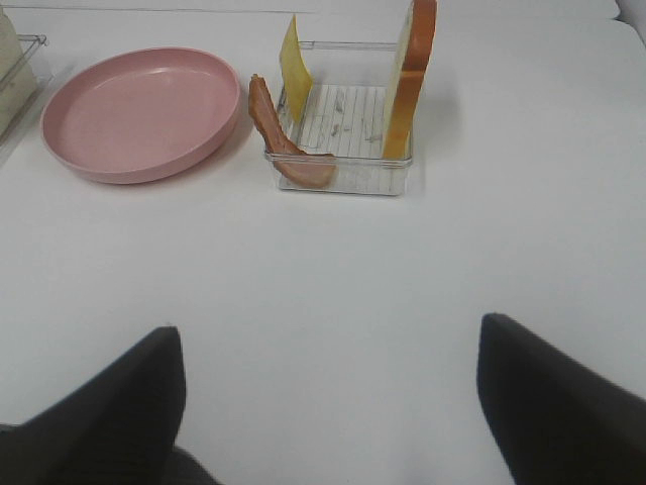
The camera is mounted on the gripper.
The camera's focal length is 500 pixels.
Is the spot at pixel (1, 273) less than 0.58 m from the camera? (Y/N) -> Y
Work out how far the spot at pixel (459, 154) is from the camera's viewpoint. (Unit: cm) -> About 50.7 cm
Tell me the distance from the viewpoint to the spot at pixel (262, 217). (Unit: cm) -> About 46.3 cm
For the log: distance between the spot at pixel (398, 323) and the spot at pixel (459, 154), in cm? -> About 20.5 cm
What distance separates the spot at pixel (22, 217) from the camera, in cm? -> About 47.3 cm
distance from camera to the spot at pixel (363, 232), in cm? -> About 44.6 cm
